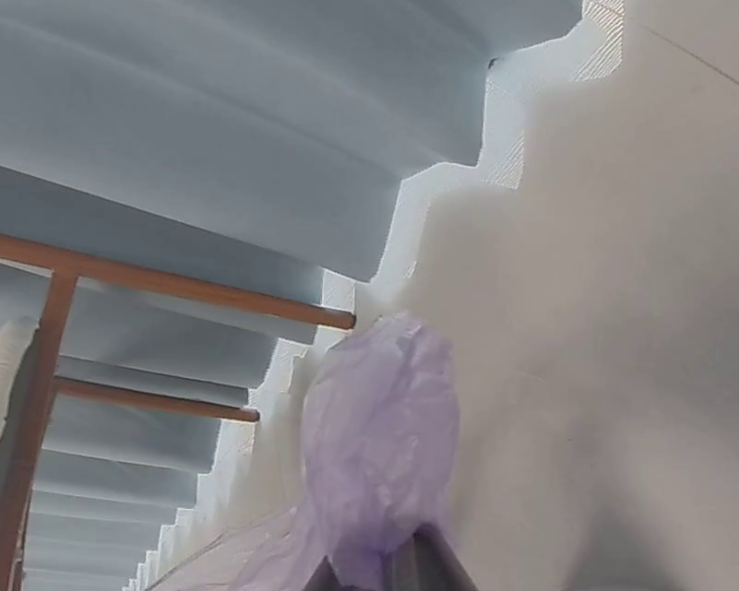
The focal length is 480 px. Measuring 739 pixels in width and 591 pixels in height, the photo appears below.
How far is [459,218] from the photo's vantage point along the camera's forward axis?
535 mm

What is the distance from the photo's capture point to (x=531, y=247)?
0.442 meters

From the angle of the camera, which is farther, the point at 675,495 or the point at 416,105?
the point at 416,105

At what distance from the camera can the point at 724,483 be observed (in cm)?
25.5

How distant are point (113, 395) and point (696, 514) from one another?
0.803 metres

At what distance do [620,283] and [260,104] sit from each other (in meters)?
0.384

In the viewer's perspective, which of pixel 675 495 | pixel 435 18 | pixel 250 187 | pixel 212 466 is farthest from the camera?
pixel 212 466

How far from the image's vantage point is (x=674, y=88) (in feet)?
1.131

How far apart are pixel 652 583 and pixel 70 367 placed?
804mm

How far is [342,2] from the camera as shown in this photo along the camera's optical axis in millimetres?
395

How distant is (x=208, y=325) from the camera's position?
728mm

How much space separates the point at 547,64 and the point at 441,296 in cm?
28.7

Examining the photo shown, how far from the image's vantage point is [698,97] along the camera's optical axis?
32.5 cm

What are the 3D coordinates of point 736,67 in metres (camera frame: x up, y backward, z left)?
(0.185, -0.299, -0.296)

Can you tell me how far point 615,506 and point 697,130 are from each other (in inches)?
11.96

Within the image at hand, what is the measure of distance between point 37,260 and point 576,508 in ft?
1.902

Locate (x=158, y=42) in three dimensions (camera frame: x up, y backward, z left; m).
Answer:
(0.222, -0.375, 0.189)

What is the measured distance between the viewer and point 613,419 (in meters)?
0.334

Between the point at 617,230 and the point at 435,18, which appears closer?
the point at 617,230

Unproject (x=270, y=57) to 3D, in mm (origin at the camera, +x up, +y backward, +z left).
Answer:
(209, -392, 89)

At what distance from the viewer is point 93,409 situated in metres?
0.795

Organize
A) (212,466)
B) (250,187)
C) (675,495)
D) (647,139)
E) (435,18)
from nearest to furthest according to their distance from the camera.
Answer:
(675,495), (647,139), (435,18), (250,187), (212,466)
